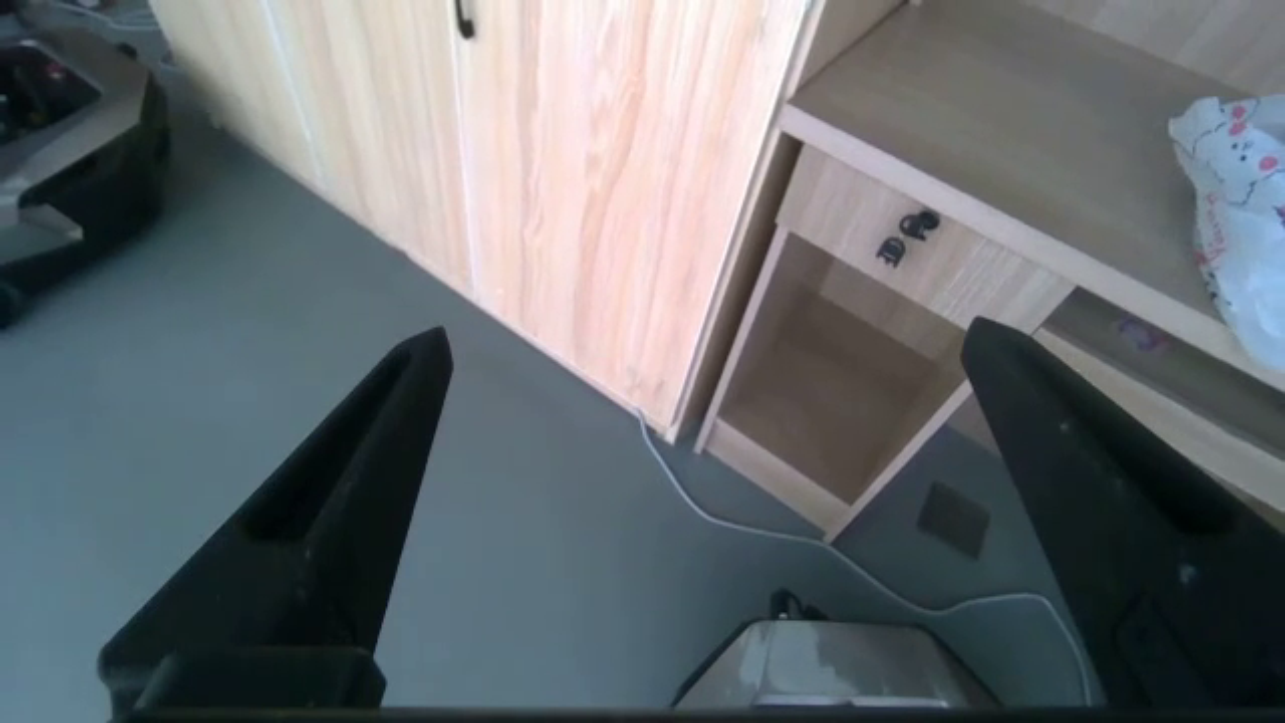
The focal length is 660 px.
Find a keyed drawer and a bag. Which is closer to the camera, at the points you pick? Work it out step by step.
Keyed drawer: pixel (960, 274), depth ≈ 65.0 cm
Bag: pixel (1225, 133), depth ≈ 52.7 cm
Comparison: 52.7 < 65.0
Answer: bag
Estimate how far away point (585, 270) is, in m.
0.956
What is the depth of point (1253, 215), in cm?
50.4
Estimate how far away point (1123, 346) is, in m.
0.641
